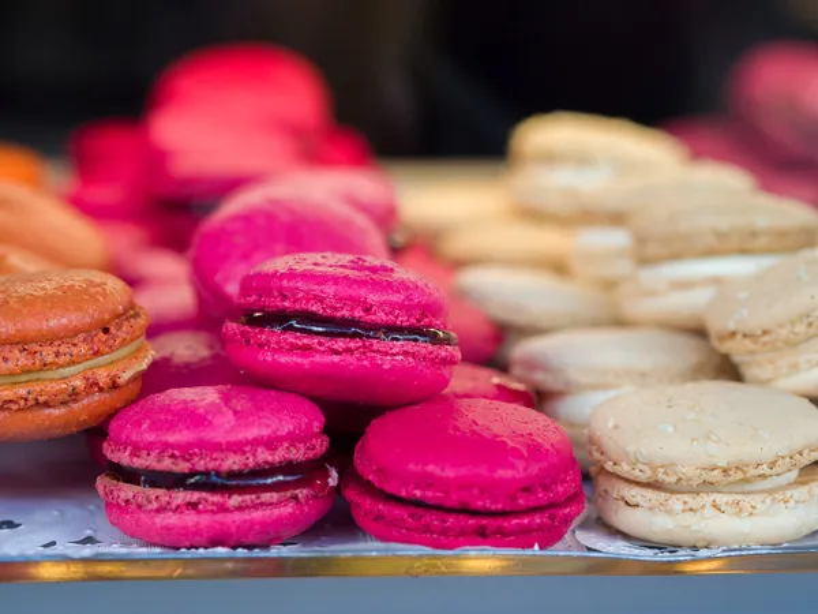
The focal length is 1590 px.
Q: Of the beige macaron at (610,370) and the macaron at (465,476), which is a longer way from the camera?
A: The beige macaron is farther.
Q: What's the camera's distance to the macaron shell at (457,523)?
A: 300 mm or so.
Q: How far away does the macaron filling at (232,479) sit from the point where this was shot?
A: I'd say 300 mm.
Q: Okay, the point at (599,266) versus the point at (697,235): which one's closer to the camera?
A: The point at (697,235), it seems.
